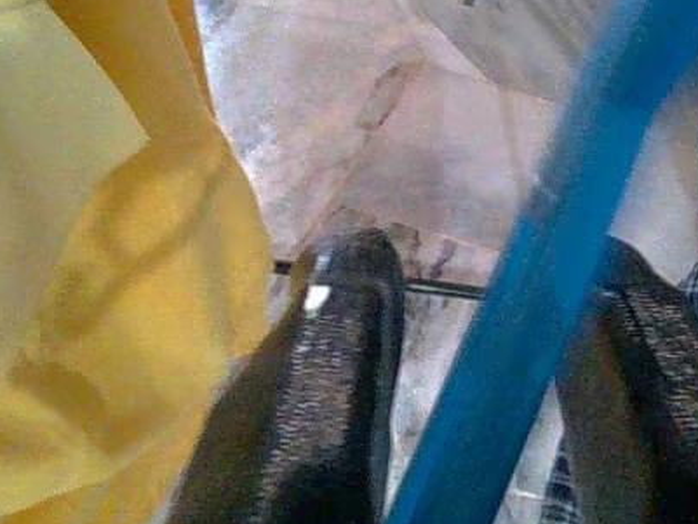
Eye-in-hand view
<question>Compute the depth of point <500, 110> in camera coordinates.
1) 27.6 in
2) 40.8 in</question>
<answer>2</answer>
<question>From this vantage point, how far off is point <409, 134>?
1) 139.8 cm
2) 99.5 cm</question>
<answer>2</answer>
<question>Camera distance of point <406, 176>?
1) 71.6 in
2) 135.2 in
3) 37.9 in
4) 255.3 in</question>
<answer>3</answer>
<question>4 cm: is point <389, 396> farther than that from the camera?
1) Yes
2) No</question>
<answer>1</answer>
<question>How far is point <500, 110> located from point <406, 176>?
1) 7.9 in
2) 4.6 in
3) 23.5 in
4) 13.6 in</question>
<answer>1</answer>
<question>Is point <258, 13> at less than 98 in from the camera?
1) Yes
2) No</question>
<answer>1</answer>
